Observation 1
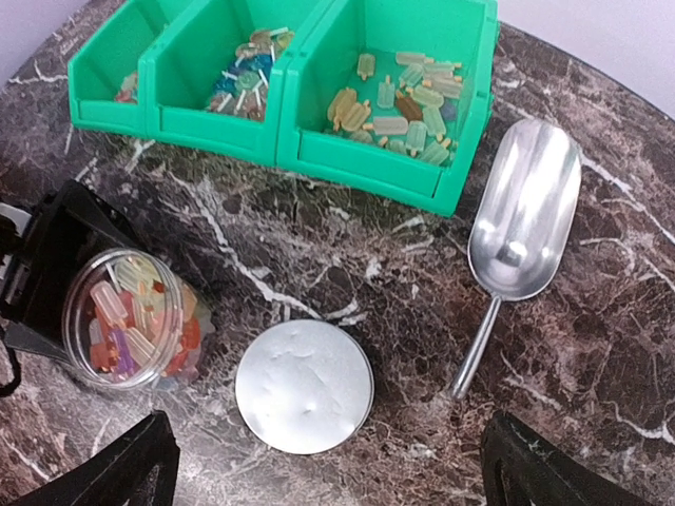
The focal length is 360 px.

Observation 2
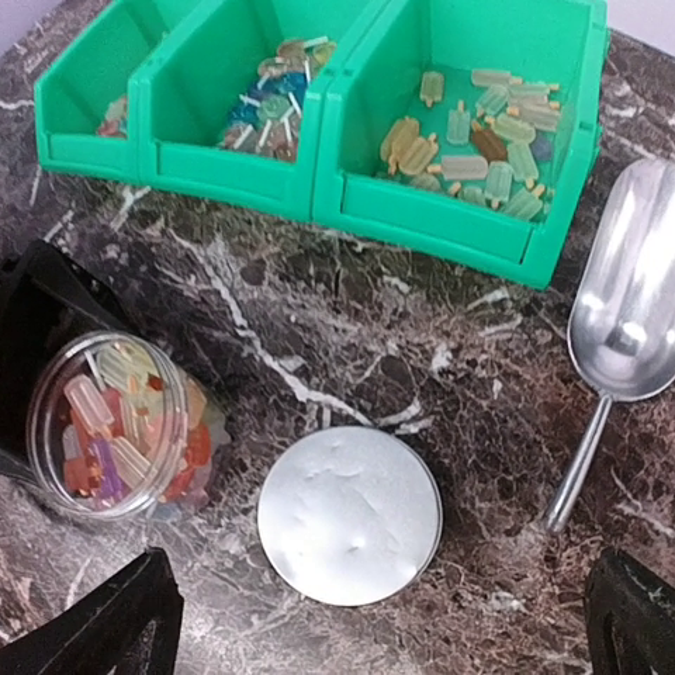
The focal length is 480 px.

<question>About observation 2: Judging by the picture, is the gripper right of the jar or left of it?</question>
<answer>right</answer>
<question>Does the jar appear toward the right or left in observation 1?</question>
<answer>left</answer>
